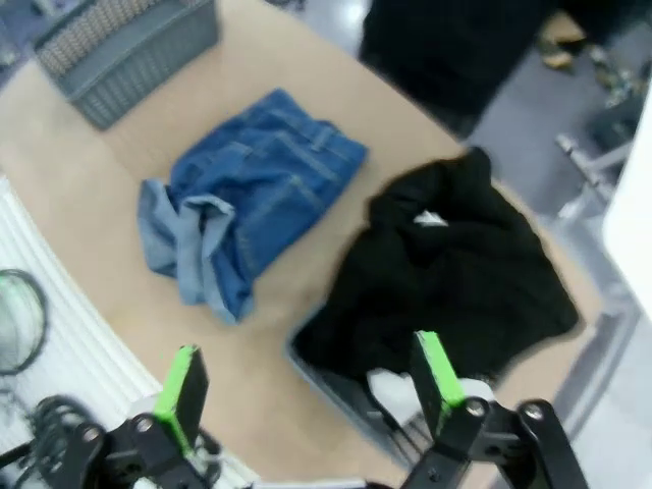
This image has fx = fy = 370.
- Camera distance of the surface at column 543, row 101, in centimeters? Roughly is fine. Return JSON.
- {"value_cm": 170}
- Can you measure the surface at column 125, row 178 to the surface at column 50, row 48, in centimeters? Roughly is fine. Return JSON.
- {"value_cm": 32}
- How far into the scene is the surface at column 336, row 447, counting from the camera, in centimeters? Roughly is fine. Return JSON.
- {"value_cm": 48}
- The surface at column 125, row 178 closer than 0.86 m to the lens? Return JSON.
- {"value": true}
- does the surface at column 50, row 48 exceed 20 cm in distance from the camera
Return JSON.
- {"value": true}
